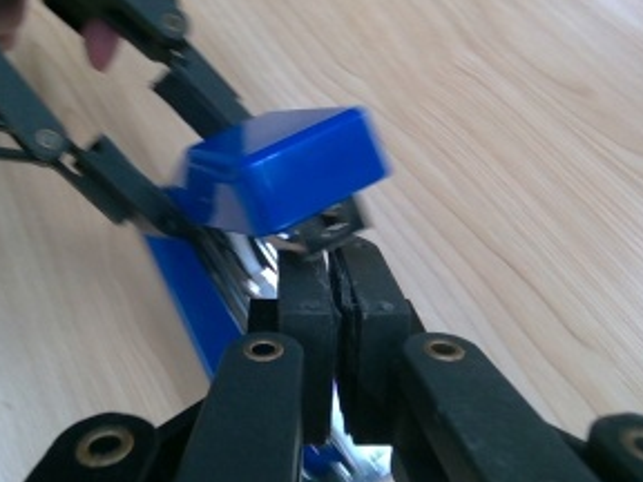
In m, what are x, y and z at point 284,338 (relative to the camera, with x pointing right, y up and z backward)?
(-0.006, -0.015, -0.072)

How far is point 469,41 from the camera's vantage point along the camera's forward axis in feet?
0.842

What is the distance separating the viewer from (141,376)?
0.167 m

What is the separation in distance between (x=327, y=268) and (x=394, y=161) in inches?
5.27

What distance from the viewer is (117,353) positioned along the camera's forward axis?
170 millimetres

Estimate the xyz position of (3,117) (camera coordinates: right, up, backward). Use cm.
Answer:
(-7.8, 3.0, -11.3)

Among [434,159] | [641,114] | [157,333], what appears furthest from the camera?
[641,114]

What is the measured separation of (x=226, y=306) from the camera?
5.36 inches

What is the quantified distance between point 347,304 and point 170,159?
152 mm

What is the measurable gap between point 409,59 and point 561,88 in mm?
75

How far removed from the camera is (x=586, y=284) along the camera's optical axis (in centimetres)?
19.9

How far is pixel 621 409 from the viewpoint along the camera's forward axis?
17.8 centimetres

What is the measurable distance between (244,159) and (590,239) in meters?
0.177

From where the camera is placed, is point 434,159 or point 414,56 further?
point 414,56

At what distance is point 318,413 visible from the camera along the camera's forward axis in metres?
0.079

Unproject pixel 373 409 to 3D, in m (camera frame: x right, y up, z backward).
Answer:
(0.009, -0.028, -0.081)

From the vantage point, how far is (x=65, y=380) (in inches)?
6.46

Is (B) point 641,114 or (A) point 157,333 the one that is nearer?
(A) point 157,333

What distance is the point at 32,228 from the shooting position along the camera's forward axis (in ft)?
0.621

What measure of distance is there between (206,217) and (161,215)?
3.3 cm

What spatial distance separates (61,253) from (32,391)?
0.177 feet

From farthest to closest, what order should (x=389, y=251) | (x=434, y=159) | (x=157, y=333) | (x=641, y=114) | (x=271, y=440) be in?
(x=641, y=114) → (x=434, y=159) → (x=389, y=251) → (x=157, y=333) → (x=271, y=440)

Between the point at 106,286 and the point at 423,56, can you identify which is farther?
the point at 423,56
